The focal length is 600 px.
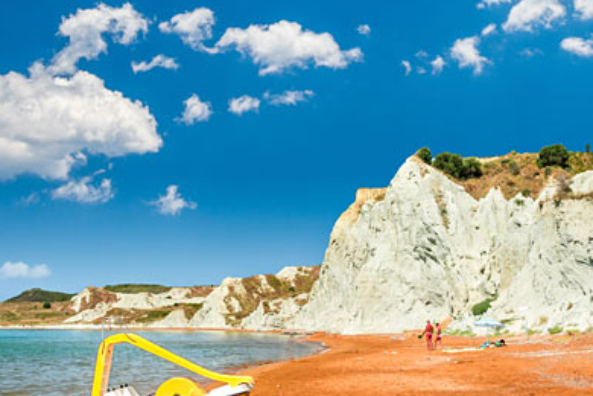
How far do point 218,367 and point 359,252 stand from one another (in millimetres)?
37161

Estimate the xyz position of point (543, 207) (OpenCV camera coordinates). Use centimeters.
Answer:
(1973, 86, 4592)

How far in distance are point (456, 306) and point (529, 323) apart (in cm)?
1661

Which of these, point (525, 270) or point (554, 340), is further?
point (525, 270)

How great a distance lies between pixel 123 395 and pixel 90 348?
49.1 meters

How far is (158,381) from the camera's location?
25.4 meters

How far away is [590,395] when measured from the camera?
46.2 ft

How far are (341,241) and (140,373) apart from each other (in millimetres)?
46451

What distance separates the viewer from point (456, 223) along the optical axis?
60.8 meters

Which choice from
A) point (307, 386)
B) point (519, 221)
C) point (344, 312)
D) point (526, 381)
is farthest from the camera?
point (344, 312)

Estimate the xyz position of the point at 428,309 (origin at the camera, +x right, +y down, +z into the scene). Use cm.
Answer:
(1325, 1125, 5818)

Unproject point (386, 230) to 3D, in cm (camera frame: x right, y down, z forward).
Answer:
(983, 361, 6292)

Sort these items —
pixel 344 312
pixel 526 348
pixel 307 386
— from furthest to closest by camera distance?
pixel 344 312 → pixel 526 348 → pixel 307 386

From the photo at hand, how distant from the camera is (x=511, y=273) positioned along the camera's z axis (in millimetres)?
52488

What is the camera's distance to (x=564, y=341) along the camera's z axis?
3048 cm

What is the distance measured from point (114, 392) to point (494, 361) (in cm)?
1645

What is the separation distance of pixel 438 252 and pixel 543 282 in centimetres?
1686

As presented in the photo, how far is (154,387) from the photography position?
75.9 feet

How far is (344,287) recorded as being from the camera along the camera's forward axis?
2819 inches

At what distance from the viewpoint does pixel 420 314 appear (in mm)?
58130

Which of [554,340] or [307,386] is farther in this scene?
[554,340]

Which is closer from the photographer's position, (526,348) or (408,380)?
(408,380)

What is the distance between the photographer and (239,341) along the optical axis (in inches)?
2444
